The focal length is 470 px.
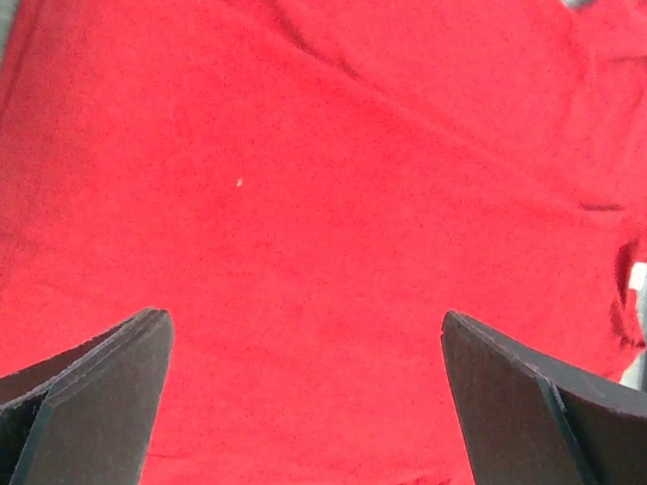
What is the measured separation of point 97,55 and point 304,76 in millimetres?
128

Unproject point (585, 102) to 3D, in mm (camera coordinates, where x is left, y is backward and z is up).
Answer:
(-250, -455, 134)

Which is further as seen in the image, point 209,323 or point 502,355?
point 209,323

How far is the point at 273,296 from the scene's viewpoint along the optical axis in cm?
32.6

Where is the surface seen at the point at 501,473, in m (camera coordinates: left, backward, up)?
(-0.039, -0.102, -0.051)

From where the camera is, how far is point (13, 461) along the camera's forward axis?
0.068m

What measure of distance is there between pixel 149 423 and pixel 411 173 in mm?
289

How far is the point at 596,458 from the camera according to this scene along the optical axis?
0.227ft

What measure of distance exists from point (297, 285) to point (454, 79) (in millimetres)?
207

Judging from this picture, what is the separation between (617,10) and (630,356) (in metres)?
0.367

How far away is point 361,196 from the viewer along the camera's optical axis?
1.149ft

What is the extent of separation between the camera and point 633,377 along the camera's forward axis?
54.4 cm

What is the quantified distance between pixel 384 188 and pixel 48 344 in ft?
0.806

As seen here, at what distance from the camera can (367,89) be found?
0.343 metres

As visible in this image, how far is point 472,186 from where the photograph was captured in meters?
0.399

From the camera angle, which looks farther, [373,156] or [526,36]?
[526,36]

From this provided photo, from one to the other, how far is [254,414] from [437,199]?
21.8 cm

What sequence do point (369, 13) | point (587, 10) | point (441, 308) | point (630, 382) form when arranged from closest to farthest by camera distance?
point (369, 13), point (441, 308), point (587, 10), point (630, 382)

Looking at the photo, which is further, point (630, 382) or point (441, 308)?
point (630, 382)

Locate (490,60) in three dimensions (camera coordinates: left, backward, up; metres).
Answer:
(-0.138, -0.394, 0.150)

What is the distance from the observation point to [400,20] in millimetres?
351

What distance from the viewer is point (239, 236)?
31.0cm

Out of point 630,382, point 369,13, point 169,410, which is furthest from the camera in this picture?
point 630,382
